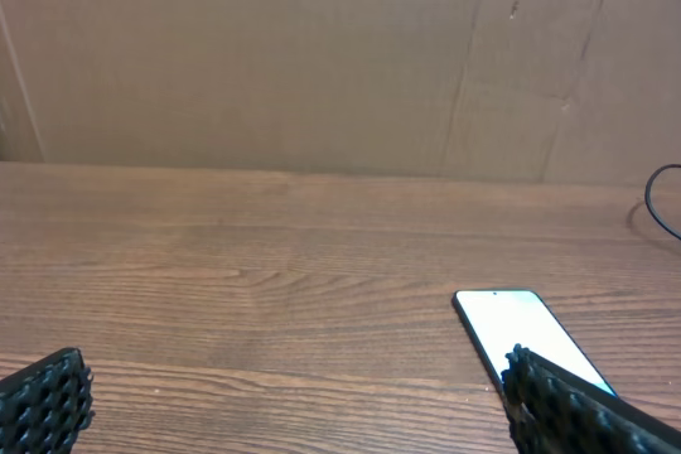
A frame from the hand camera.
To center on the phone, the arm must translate right.
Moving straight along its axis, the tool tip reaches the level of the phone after 20.1 cm.
